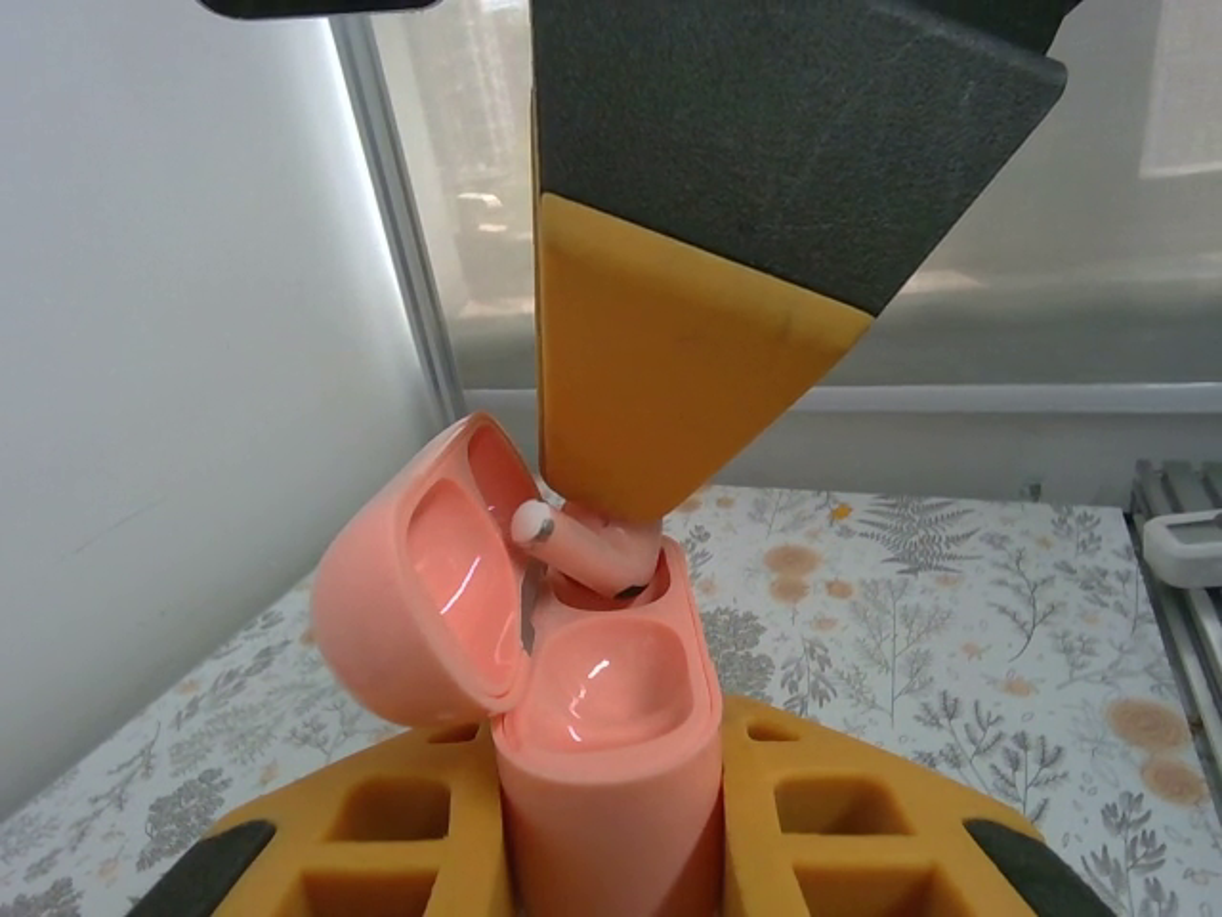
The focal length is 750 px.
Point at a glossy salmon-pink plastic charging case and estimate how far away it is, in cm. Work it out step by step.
Pixel: (604, 715)
Edges: (398, 475), (721, 875)
Span in pixels = √((721 − 398)² + (875 − 475)²) = 514 px
True span ≈ 4.9 cm
Depth = focal length × true span ÷ span in pixels = 750 × 4.9 ÷ 514 = 7.1 cm
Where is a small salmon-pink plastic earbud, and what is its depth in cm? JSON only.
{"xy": [608, 554], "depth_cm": 9.0}
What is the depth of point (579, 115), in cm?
7.3
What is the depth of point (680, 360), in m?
0.08
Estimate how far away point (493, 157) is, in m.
0.82
